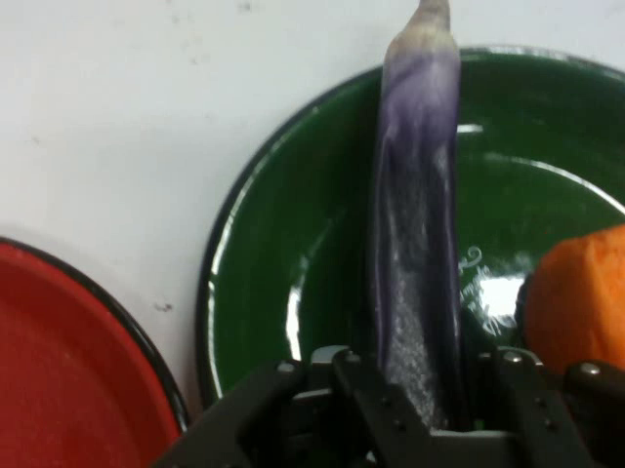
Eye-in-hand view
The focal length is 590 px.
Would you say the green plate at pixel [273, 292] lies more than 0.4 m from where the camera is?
no

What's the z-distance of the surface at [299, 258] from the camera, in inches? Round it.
10 in

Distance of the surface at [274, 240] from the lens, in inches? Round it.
9 in

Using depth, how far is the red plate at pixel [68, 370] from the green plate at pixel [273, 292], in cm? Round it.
8 cm

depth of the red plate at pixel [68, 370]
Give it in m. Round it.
0.23 m

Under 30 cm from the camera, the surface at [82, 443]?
yes

